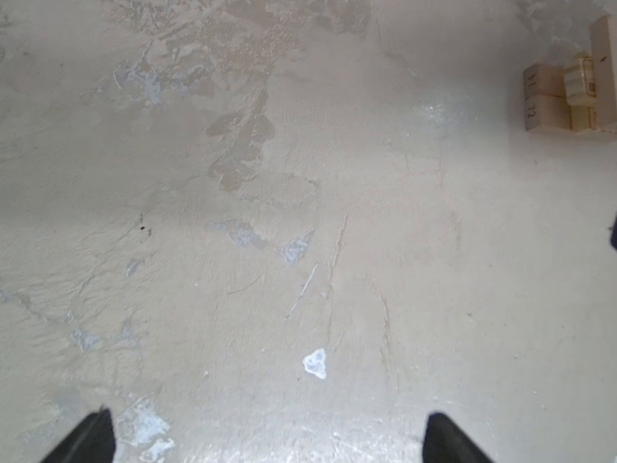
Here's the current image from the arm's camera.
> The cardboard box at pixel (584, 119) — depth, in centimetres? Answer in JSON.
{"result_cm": 29.4}
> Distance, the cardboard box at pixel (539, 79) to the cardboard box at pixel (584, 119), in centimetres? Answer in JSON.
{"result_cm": 4.2}
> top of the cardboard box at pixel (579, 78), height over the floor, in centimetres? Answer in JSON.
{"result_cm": 4.5}
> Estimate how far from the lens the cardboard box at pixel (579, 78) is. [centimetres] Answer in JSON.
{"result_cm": 28.2}
